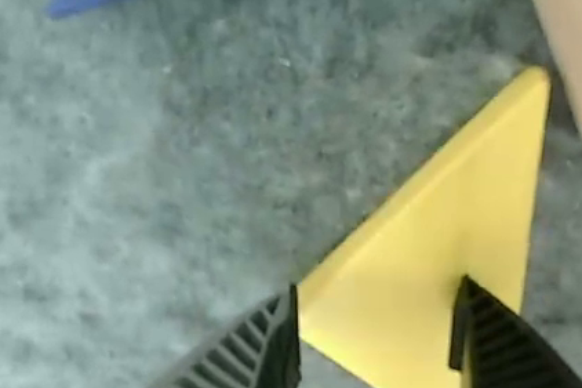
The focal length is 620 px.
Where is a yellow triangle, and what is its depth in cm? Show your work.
Location: (375, 304)
Edges: (369, 383), (505, 89)
Size in the image = sqrt((505 - 369)^2 + (383 - 89)^2) = 324 px
Actual size ≈ 6.8 cm
Depth = focal length * actual size / size in the image = 620 * 6.8 / 324 = 13.0 cm
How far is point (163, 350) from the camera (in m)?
0.14
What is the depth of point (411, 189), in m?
0.12
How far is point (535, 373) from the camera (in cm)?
9.8
